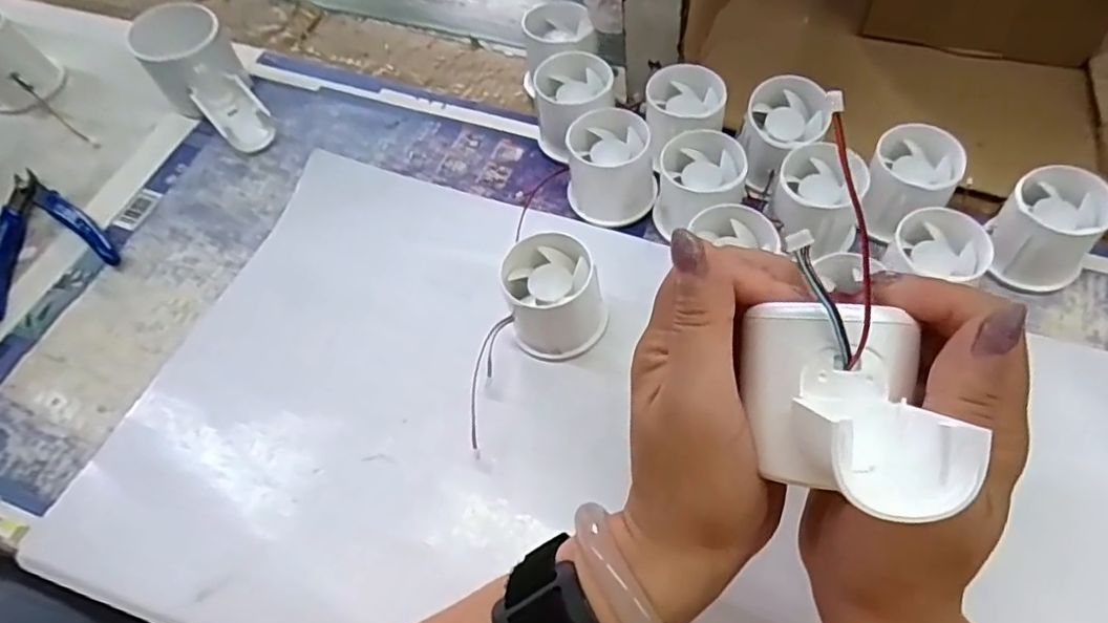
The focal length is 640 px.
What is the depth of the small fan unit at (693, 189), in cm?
39.3
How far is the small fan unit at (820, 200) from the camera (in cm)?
38.6
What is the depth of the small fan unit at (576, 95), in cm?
43.3
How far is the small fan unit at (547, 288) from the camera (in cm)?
36.4
